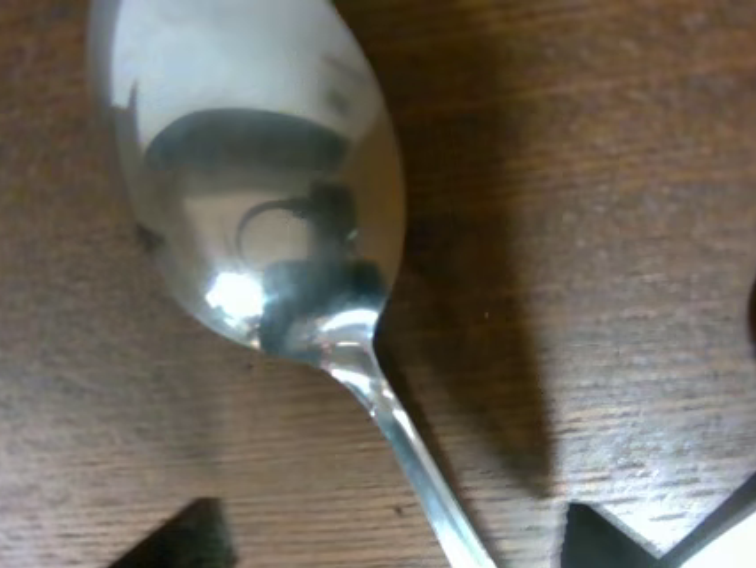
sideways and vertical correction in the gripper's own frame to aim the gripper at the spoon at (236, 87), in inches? Left by 0.8 in / up by 2.6 in.
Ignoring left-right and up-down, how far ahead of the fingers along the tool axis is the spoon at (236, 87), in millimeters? Approximately 11 mm.
